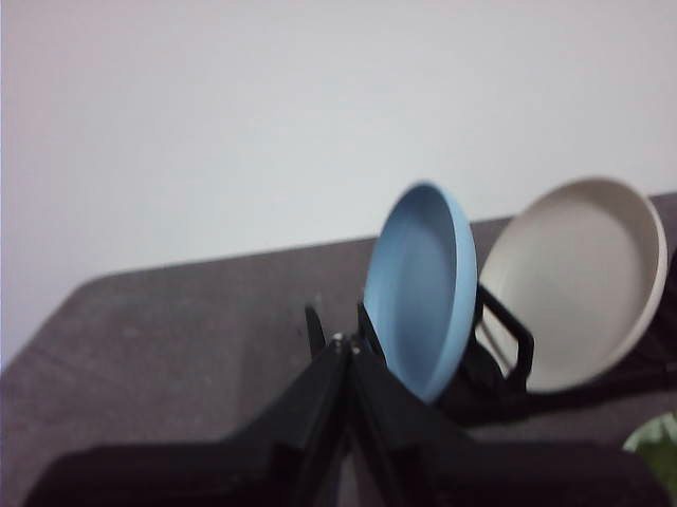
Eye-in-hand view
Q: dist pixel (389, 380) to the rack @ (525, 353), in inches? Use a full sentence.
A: From pixel (389, 380) to the rack @ (525, 353) it is 12.5 inches.
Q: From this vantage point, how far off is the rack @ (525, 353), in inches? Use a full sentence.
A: The z-distance from the camera to the rack @ (525, 353) is 15.1 inches.
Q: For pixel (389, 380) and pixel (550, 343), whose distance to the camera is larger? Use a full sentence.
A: In terms of distance to the camera, between pixel (389, 380) and pixel (550, 343) the larger belongs to pixel (550, 343).
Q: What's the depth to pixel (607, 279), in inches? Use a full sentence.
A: From the lens, pixel (607, 279) is about 15.5 inches away.
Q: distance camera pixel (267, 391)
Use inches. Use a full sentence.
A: From the lens, pixel (267, 391) is about 18.3 inches away.
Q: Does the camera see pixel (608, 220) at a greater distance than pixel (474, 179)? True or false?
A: false
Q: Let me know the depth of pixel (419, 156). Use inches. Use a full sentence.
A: The photo places pixel (419, 156) at a depth of 30.5 inches.
